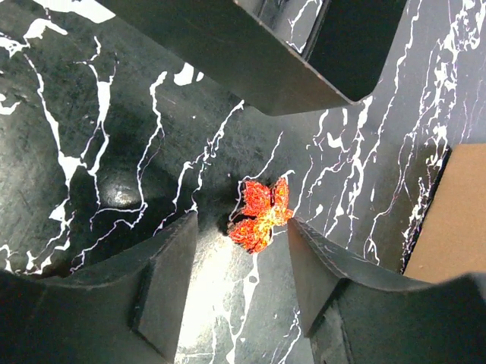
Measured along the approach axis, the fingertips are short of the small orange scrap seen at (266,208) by 1.6 centimeters.
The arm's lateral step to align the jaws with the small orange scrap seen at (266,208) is 1.4 centimeters right.
